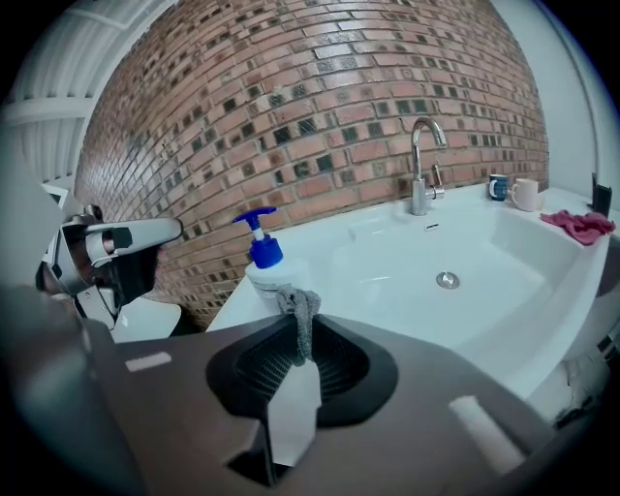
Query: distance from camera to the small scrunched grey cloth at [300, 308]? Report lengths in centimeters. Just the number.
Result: 10.2
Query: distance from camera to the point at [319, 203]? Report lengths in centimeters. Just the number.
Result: 46.1
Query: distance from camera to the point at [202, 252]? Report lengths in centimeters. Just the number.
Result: 59.3
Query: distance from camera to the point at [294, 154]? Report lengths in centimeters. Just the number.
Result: 40.3
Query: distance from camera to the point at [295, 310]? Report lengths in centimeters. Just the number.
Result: 10.2
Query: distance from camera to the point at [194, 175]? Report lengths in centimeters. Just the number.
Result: 44.8
